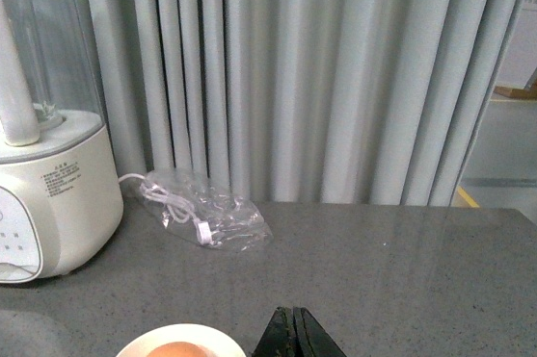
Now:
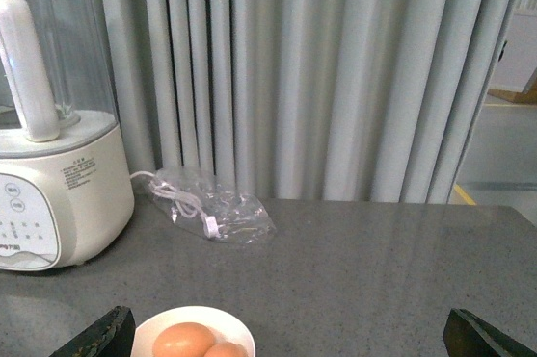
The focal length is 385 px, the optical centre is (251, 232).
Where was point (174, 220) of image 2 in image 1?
[165, 226]
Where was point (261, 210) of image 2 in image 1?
[257, 215]
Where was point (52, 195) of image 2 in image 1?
[32, 203]
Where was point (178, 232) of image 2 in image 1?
[170, 238]
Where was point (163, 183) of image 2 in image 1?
[154, 186]
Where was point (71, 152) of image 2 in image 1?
[53, 157]
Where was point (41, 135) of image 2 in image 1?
[19, 138]
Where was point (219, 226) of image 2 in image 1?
[212, 232]
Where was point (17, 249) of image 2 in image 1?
out of view
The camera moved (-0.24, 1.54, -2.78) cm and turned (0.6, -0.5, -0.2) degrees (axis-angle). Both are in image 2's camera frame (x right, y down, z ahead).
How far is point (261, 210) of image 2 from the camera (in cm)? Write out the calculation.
Same point in image 1: (257, 215)
Lens distortion: small
With the camera's turn undone = (257, 215) rotated by (-0.6, 0.5, 0.2) degrees = (260, 219)
Disparity in y = 219 - 210 = 9 px, too small to triangulate
Depth by eye: about 62.0 cm
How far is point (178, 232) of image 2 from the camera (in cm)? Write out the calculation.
Same point in image 1: (170, 238)
Lens distortion: small
With the camera's turn undone = (170, 238) rotated by (-0.6, 0.5, 0.2) degrees = (173, 242)
Disparity in y = 242 - 232 = 10 px
Pixels from centre = 242 - 232 = 10 px
Depth = (focal length * move down - pixels from centre * move ahead) / disparity = (385 * 1.54 - 10 * (-2.78)) / 10 = (592.9 - (-27.8)) / 10 = 620.7 / 10 = 62.1 cm
